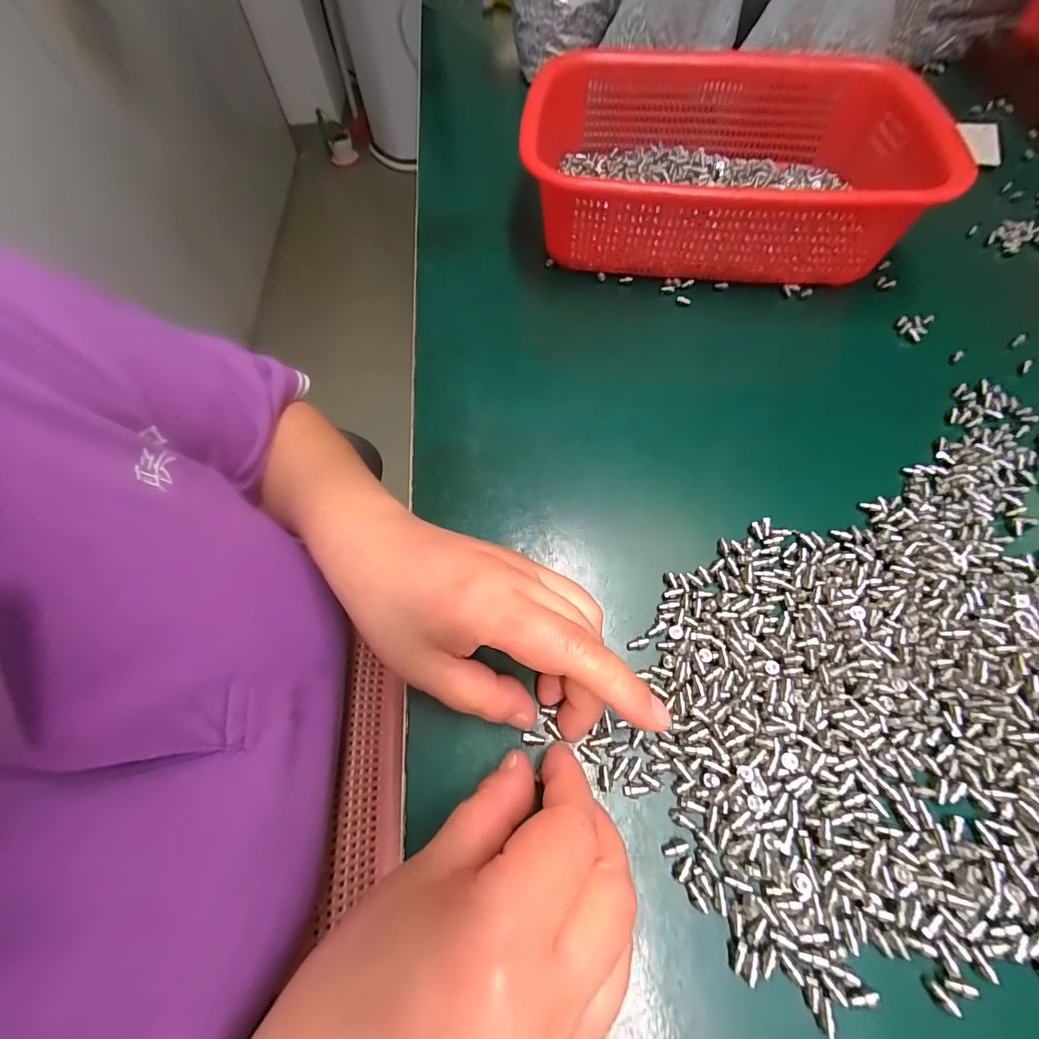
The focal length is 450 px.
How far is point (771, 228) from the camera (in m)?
0.311
